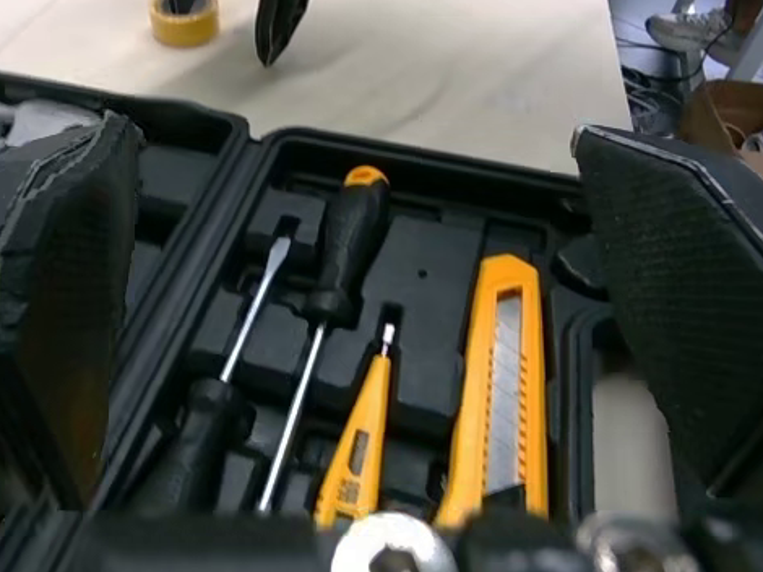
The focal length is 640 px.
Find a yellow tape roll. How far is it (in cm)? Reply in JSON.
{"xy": [195, 28], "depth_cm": 40.7}
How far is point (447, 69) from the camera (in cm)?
40.2
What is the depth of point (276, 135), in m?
0.302
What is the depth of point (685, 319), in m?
0.072
